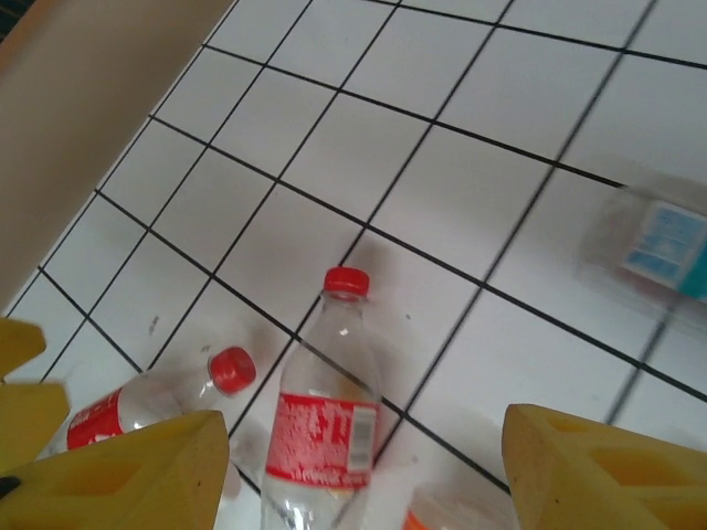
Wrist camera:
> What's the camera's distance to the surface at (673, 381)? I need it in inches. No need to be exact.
About 9 inches
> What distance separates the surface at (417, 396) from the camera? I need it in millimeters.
About 283 millimeters
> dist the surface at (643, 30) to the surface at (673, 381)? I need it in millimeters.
About 247 millimeters
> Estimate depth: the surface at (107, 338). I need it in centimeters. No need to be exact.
About 39 centimeters
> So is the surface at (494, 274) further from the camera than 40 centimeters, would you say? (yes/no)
No
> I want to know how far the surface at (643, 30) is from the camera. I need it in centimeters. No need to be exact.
About 31 centimeters
